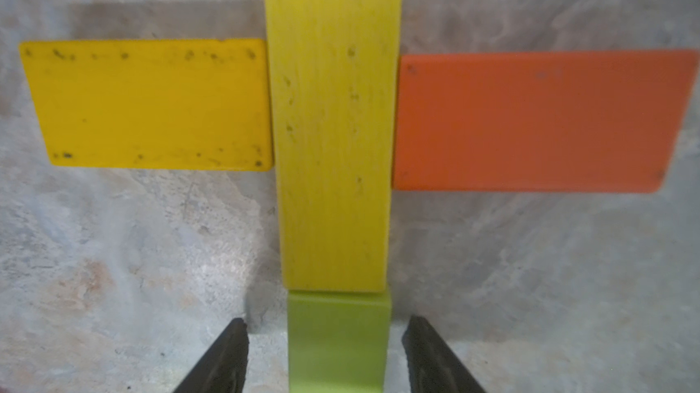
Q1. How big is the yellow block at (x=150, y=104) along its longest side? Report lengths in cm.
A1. Roughly 6.0 cm.

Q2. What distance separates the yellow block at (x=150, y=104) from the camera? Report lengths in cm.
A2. Roughly 6.8 cm.

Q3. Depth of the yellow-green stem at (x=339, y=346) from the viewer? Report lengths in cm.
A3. Roughly 7.9 cm.

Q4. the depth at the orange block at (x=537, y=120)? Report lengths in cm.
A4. Roughly 6.2 cm.

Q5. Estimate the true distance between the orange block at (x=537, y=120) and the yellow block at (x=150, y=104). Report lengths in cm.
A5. Roughly 9.1 cm.

